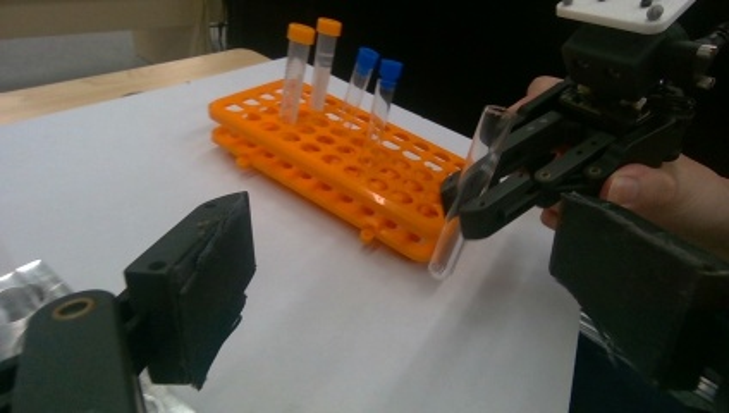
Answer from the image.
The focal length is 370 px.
Query: From where the camera is, is the orange plastic rack seen at column 344, row 162 the more distant one compared to the point at column 637, row 141?
Result: yes
Query: What's farther from the viewpoint: the point at column 265, row 93 or the point at column 109, row 384? Use a full sentence.
Result: Of the point at column 265, row 93 and the point at column 109, row 384, the camera is farther from the point at column 265, row 93.
Query: Identify the one closer to the camera: the point at column 551, row 289 or the point at column 600, row 73. Use a full sentence.
Result: The point at column 551, row 289 and the point at column 600, row 73 differ in depth, and the closer of them is the point at column 600, row 73.
